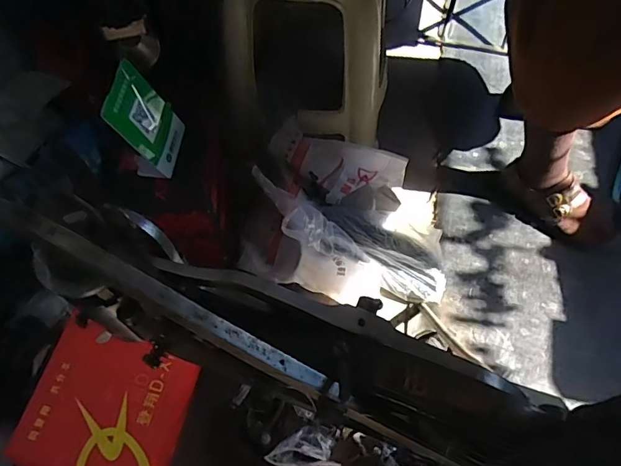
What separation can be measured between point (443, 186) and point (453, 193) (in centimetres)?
2.4

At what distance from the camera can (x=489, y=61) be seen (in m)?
1.09

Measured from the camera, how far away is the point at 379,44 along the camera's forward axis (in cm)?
80.8

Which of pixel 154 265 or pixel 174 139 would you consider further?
pixel 174 139

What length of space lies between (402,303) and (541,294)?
254 millimetres

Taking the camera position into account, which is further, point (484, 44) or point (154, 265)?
point (484, 44)

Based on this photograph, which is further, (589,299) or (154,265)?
(589,299)

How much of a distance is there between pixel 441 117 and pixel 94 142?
29.57 inches

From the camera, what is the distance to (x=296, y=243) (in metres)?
0.83

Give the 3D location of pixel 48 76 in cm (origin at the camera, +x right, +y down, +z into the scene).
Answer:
(-48.0, -28.6, 87.6)

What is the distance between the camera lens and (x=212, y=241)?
83.4 cm

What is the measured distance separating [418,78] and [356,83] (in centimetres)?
32.8

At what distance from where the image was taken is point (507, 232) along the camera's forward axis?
93.6 centimetres

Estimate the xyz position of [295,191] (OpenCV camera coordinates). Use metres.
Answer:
(-0.028, -0.079, 0.917)

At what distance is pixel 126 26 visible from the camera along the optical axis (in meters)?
0.71

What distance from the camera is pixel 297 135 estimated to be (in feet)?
3.00

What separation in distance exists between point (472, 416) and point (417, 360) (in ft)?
0.13

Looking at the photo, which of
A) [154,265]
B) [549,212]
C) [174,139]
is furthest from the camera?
[549,212]

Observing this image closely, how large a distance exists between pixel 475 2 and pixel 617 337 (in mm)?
820

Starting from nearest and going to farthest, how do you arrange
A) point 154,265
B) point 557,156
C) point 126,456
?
point 154,265 → point 126,456 → point 557,156

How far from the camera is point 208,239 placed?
0.83 metres

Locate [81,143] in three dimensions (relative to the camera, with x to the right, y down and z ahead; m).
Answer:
(-0.340, -0.132, 0.712)

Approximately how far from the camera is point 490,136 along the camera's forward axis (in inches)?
42.05
